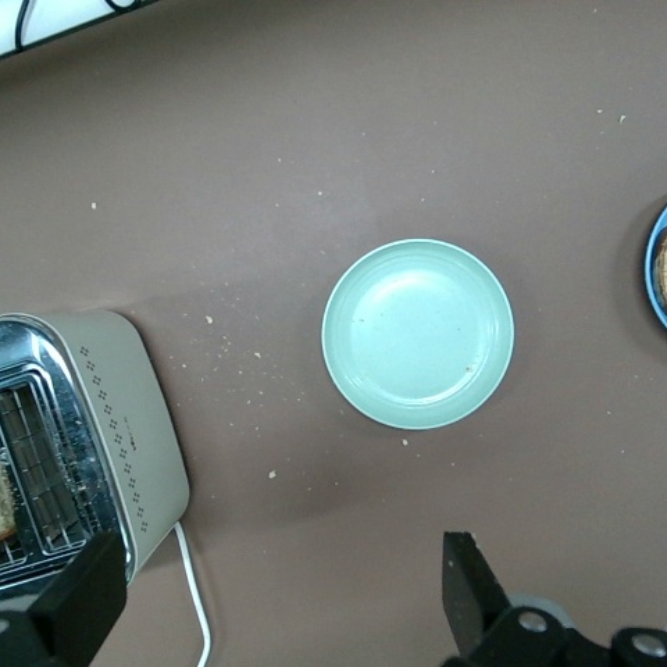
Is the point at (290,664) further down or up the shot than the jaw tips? down
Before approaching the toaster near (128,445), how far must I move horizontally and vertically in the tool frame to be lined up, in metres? left by 0.157, down by 0.056
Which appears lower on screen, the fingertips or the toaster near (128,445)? the fingertips
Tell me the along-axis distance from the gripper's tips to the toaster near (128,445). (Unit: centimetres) 29.9
